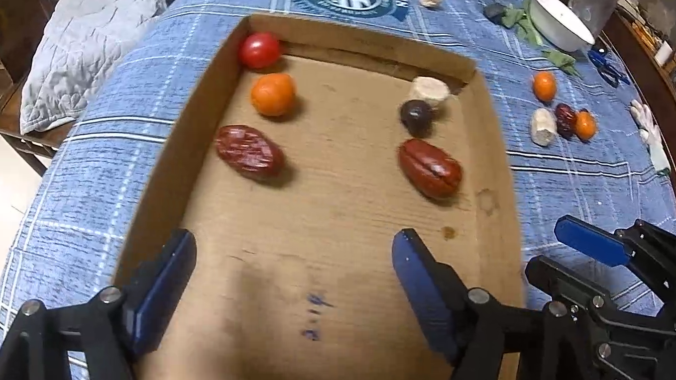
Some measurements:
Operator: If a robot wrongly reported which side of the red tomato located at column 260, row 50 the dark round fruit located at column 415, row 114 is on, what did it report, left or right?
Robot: Left
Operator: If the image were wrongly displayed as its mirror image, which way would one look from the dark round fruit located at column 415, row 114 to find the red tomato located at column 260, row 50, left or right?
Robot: Right
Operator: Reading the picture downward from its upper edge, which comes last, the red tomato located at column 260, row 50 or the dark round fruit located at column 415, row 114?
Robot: The dark round fruit
